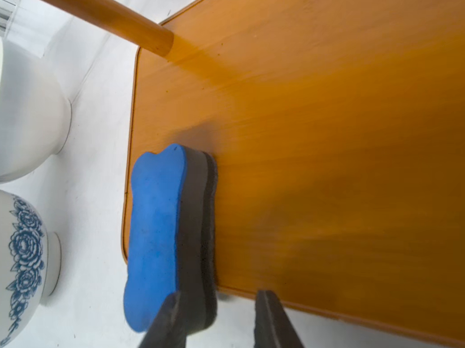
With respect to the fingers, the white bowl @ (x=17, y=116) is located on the left.
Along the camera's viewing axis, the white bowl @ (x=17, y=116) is 0.23 meters out.
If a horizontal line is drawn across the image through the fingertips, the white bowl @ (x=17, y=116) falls above it.
